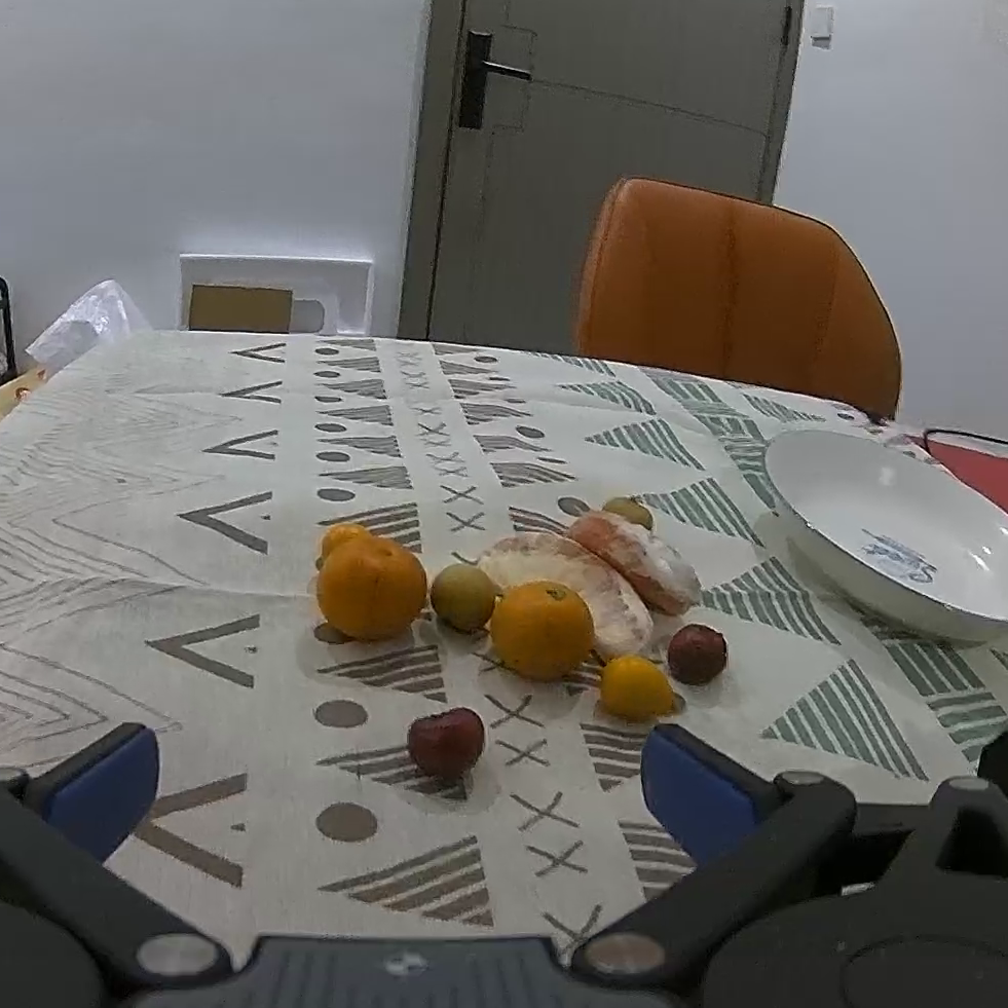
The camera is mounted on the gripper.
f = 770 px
Input: To get to the small dark red fruit @ (447, 742), which way along the depth axis does the plate @ (909, 543) move, closer to the camera or farther from it?
A. closer
B. farther
Output: A.
Input: In the picture, is the small yellow citrus @ (635, 691) further left or further right than the yellow-green fruit @ (463, 598)?
A. right
B. left
Output: A.
Input: Pick the small dark red fruit @ (447, 742) as your reference: is the plate @ (909, 543) to the left or to the right in the frame?
A. right
B. left
Output: A.
Input: The small yellow citrus @ (635, 691) stays put while the plate @ (909, 543) is moved to it. Is that move closer to the camera or farther from the camera?
A. closer
B. farther
Output: A.
Input: width of the small dark red fruit @ (447, 742) more than 0.04m?
A. No
B. Yes
Output: A.
Input: To land on the small dark red fruit @ (447, 742), should the plate @ (909, 543) move up or down on screen?
A. up
B. down
Output: B.
